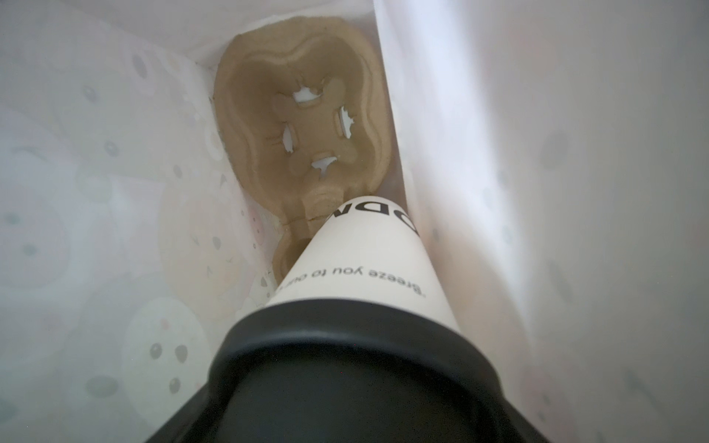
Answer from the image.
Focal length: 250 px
Operator: How much space is there between your fingertips and the brown pulp carrier at pixel (303, 126)?
Robot: about 16.2 cm
Operator: Hey, is the hand aimed at the white cup at pixel (360, 260) to within about 3 cm? True or false?
Robot: false
Operator: How much further along its pointing direction must the tool tip go to reach the level of the white cup at pixel (360, 260)?
Robot: about 0.9 cm
